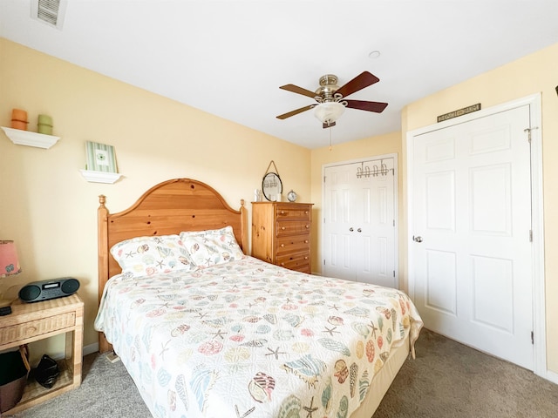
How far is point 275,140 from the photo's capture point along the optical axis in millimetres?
3723

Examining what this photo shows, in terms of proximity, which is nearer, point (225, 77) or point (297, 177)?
point (225, 77)

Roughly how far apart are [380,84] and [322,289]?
6.40 feet

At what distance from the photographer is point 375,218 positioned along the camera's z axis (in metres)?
3.64

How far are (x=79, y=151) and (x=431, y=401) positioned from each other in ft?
10.7

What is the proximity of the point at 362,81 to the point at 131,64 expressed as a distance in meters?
1.89

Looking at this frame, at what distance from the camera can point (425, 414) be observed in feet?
4.61

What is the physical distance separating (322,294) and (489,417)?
1.20 meters

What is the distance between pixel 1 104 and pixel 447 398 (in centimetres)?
373

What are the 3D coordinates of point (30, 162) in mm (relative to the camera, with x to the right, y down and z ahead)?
(-1884, -353, 1728)

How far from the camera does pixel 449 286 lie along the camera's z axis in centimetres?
227

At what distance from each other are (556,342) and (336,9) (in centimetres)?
276

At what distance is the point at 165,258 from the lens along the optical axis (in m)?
2.10

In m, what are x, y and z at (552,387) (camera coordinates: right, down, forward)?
(1.92, 1.25, 1.60)

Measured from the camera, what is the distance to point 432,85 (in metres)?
2.20

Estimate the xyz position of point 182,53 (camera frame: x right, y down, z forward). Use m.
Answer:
(-0.75, -1.22, 1.79)

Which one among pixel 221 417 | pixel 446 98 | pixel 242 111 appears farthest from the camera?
pixel 242 111

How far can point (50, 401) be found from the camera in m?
1.47

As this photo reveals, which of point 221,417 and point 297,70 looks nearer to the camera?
point 221,417

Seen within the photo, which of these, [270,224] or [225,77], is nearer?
[225,77]

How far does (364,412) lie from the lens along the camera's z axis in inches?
44.1

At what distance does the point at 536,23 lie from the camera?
4.89 feet

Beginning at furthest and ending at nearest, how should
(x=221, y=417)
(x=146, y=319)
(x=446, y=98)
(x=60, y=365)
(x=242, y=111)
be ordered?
(x=242, y=111) > (x=446, y=98) > (x=60, y=365) > (x=146, y=319) > (x=221, y=417)
